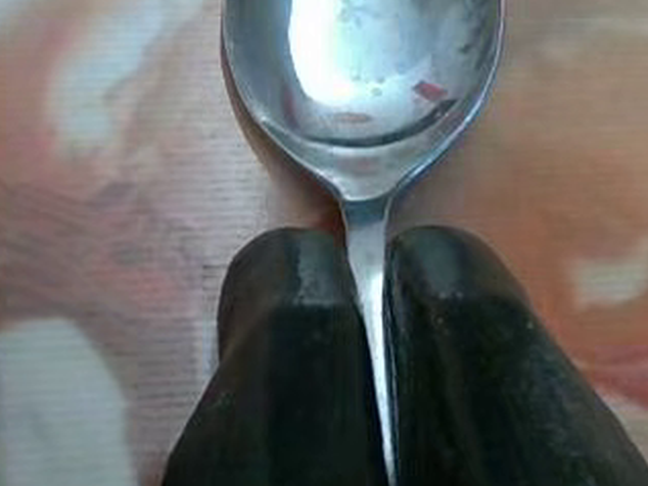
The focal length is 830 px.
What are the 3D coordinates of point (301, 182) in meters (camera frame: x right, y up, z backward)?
(-0.003, 0.008, -0.114)

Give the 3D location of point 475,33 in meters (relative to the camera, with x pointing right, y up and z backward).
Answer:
(0.022, 0.031, -0.123)

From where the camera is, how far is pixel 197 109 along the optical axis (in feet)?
0.382

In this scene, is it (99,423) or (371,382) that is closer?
(371,382)

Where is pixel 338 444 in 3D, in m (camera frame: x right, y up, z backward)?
(0.001, -0.015, -0.062)

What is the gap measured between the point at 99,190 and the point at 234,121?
0.071 feet

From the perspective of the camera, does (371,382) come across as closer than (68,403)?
Yes

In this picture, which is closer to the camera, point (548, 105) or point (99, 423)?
point (99, 423)

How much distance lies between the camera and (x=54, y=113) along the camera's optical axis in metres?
0.114

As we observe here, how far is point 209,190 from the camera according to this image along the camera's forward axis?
0.366 ft

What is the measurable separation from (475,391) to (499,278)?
0.017m

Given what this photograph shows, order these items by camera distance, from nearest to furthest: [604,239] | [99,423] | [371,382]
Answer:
[371,382], [99,423], [604,239]

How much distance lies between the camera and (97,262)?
105 mm

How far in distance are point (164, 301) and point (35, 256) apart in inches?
0.71

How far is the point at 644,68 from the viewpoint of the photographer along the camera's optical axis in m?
0.129

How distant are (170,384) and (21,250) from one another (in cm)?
2.7

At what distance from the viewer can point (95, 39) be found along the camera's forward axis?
12.1cm

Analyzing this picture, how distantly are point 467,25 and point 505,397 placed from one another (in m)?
0.074

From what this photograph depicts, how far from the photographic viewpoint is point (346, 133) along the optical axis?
0.114 meters

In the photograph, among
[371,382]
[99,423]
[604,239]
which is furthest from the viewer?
[604,239]

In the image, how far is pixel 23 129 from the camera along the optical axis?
11.3 centimetres

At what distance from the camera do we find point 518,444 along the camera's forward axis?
62 mm
